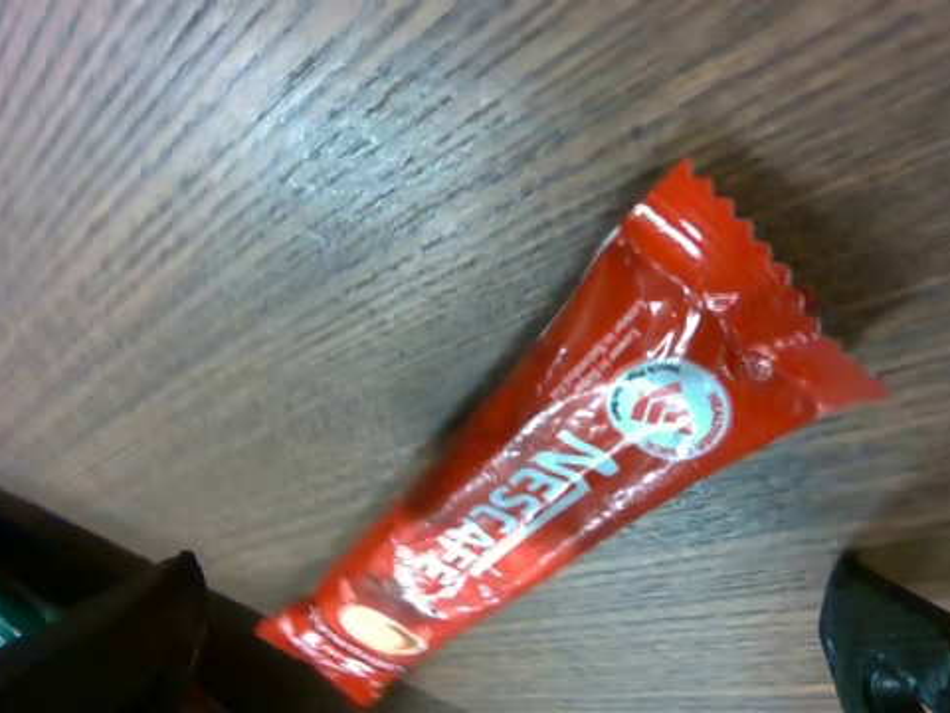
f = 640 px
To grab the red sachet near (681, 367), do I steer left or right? right
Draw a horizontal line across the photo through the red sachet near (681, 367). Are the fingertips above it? no
